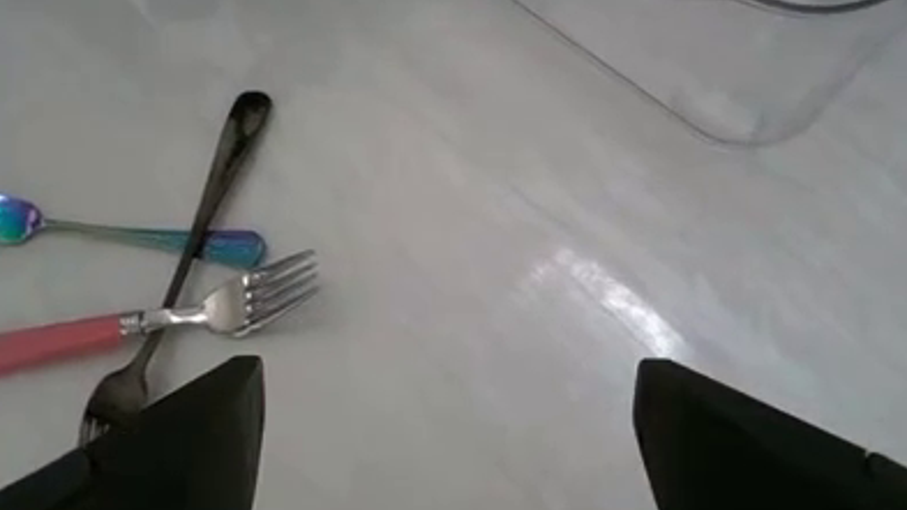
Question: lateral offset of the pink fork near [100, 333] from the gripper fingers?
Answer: Left: 14.1 cm

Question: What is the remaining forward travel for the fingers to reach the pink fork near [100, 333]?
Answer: ~21.3 cm

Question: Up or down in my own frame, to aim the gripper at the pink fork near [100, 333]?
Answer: Down

